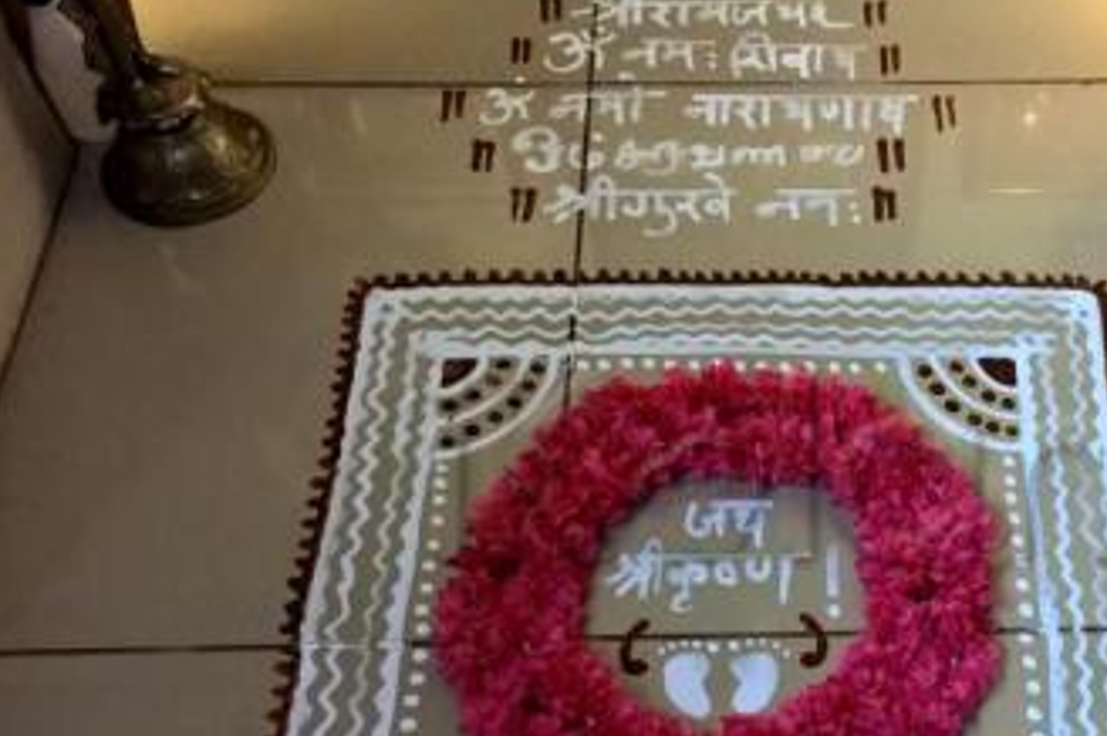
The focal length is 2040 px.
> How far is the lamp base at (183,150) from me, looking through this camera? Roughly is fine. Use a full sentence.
The range from the camera to the lamp base at (183,150) is 159 centimeters.
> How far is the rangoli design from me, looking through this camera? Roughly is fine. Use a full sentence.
The range from the camera to the rangoli design is 139 centimeters.
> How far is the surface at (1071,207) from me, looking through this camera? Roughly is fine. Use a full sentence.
The range from the camera to the surface at (1071,207) is 164 centimeters.
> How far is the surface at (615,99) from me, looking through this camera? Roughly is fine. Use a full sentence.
The range from the camera to the surface at (615,99) is 171 centimeters.
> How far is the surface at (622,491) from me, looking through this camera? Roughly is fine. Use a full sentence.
The range from the camera to the surface at (622,491) is 144 centimeters.
